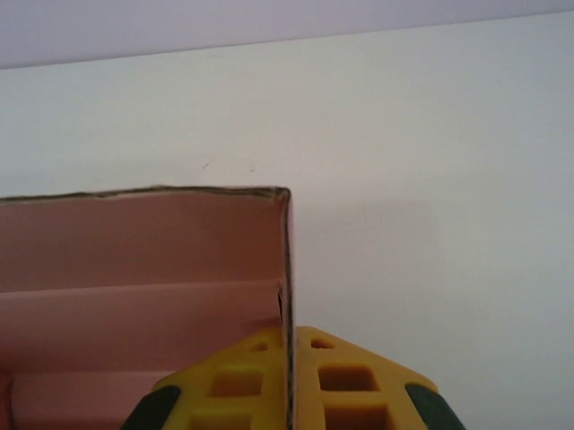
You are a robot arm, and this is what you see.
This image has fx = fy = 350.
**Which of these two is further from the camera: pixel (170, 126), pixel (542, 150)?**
pixel (170, 126)

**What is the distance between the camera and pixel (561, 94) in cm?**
31.5

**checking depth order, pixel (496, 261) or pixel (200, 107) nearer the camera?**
pixel (496, 261)

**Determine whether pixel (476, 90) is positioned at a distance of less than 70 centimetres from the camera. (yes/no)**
yes

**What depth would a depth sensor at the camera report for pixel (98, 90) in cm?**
36.5

